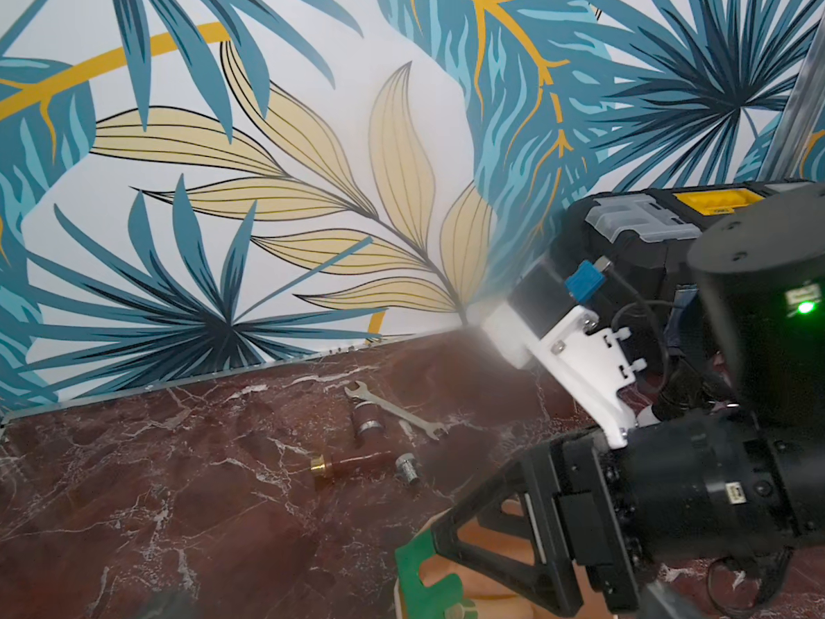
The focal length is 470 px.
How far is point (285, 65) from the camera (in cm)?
50.6
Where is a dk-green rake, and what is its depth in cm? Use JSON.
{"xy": [429, 601], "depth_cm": 28.8}
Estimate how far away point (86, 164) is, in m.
0.496
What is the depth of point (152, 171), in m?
0.519
